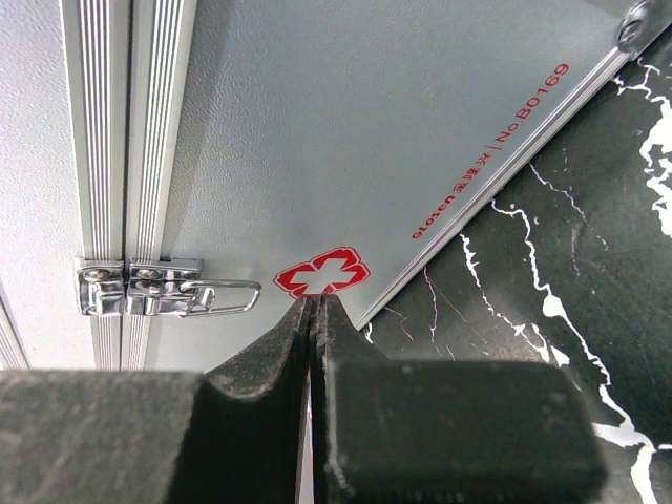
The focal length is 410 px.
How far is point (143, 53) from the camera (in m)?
0.075
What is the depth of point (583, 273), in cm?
12.0
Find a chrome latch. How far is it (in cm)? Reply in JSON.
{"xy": [164, 288], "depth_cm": 13.0}
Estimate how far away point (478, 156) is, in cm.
12.7
